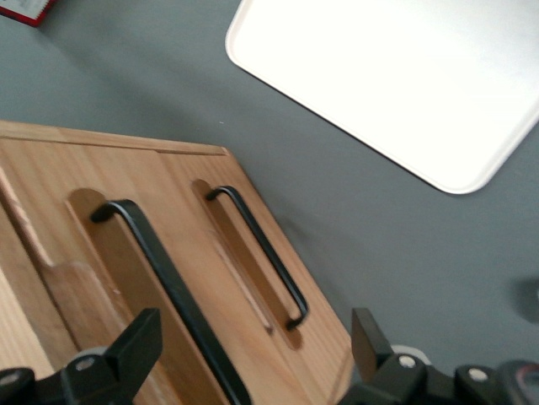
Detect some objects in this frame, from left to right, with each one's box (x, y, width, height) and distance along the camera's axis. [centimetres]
1. wooden drawer cabinet: [0, 122, 353, 282]; 19.6 cm
2. white tray: [227, 0, 312, 194]; 37.3 cm

